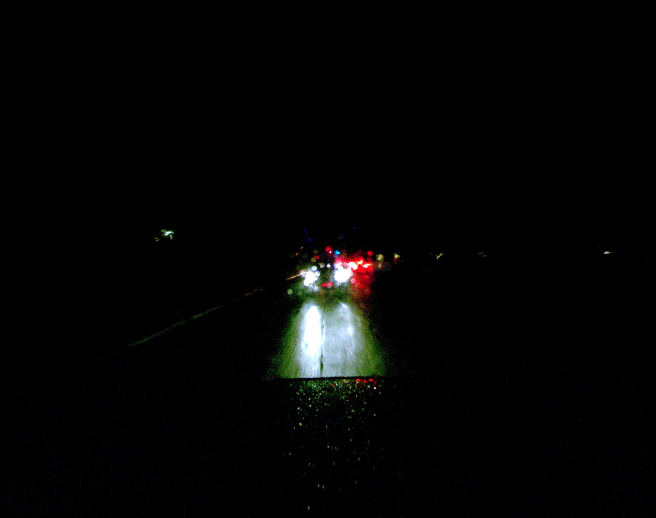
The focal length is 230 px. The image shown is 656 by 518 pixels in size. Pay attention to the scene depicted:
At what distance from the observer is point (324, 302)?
9.50 metres

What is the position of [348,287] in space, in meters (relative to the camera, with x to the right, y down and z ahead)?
(1.16, 1.60, 14.05)

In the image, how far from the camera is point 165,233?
33.4 metres

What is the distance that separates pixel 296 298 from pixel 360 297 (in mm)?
2926

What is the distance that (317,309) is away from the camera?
8.01m

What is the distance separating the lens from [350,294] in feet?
37.1

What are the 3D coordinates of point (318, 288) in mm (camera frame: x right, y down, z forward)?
(-496, 1235, 10634)

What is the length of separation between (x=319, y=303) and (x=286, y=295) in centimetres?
308

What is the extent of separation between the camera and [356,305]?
8678 mm

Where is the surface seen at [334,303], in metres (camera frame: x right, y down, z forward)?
(0.20, 1.67, 9.28)

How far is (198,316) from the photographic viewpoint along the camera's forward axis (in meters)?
7.23

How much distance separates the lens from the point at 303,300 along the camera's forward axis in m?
10.2

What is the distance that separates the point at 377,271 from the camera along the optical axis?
1234 inches

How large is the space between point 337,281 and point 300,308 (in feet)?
11.7

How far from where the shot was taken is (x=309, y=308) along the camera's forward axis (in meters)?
8.28

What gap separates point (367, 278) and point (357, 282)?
10.4 feet
